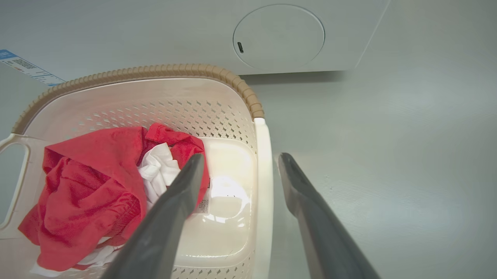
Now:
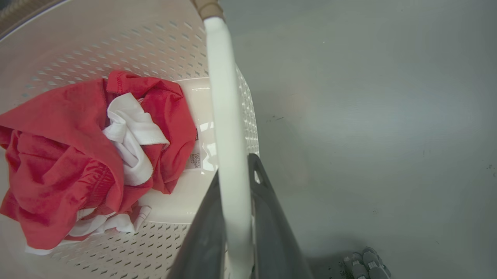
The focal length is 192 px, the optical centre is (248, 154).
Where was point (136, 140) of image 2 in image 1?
moved
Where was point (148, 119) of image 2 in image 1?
moved
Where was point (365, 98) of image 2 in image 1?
out of view
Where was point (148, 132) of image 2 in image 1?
moved
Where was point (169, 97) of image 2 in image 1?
moved
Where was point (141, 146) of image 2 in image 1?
moved
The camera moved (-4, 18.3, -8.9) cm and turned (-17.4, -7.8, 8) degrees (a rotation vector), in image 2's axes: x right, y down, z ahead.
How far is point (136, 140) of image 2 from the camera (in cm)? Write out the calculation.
Same point in image 1: it moved, so can't triangulate
Estimated depth: about 18.6 cm
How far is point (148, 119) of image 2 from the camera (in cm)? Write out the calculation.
Same point in image 1: it moved, so can't triangulate
Estimated depth: about 19.7 cm
